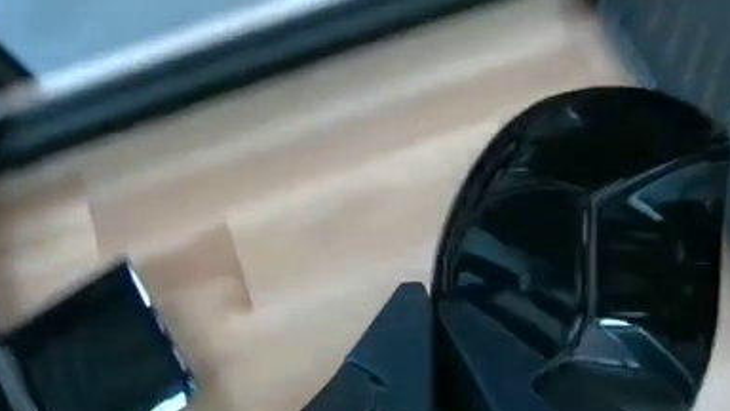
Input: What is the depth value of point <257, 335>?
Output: 24.6 centimetres
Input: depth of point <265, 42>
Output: 27.7 centimetres
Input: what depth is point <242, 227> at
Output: 26.1 centimetres
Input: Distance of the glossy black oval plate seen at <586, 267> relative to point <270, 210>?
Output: 16.6 centimetres
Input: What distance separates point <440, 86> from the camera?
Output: 27.6 centimetres
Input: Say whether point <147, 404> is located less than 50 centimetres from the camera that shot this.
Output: yes
